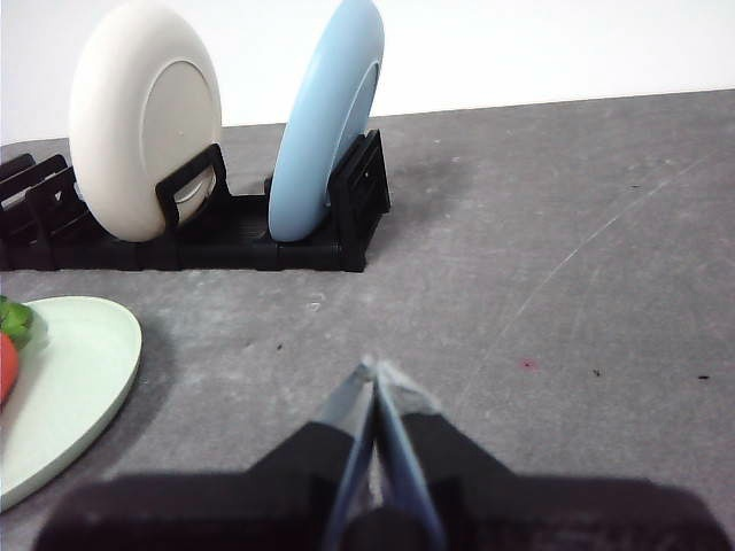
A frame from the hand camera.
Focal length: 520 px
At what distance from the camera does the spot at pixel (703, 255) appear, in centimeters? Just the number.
37.3
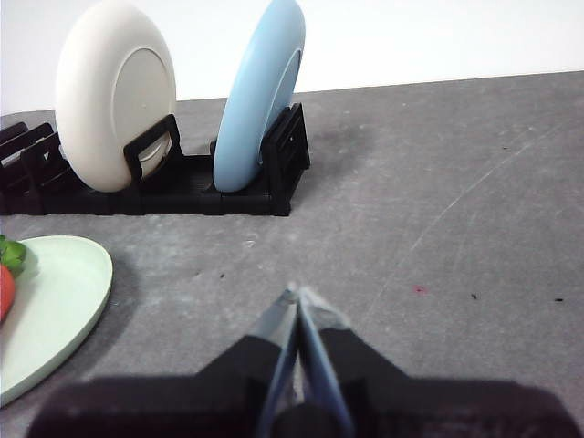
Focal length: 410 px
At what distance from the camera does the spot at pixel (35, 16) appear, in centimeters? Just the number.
81.0
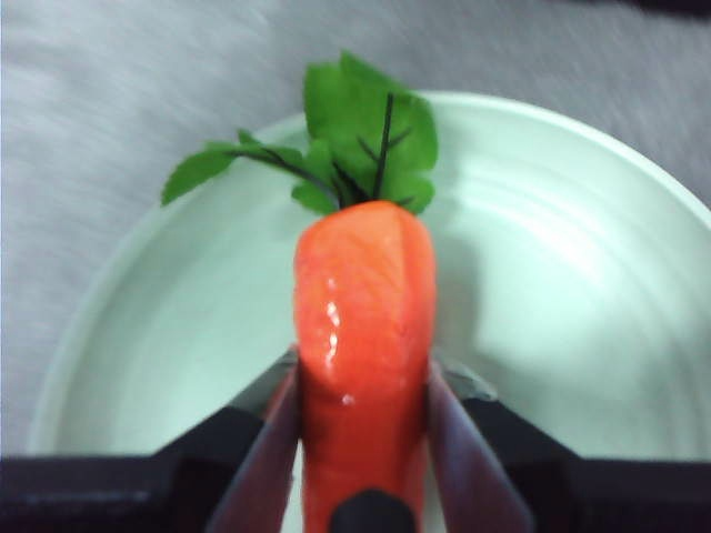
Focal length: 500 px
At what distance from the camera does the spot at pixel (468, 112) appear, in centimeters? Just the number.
16.0
